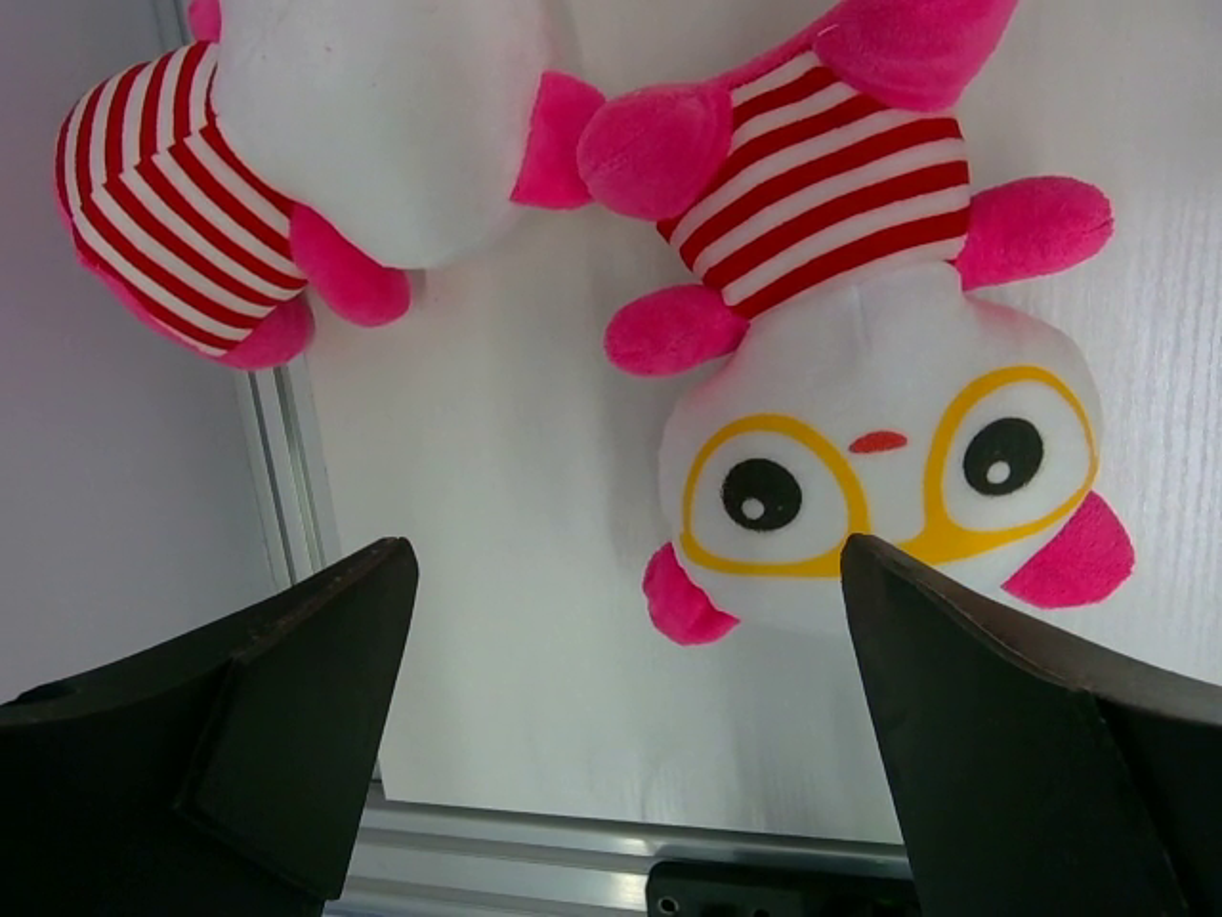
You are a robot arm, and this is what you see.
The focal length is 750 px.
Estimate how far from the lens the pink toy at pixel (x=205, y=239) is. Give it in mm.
237 mm.
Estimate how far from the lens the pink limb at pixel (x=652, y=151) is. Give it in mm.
186 mm.
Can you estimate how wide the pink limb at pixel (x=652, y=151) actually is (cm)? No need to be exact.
4 cm.
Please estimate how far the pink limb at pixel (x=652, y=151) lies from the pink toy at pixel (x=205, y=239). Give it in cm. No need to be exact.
15 cm.
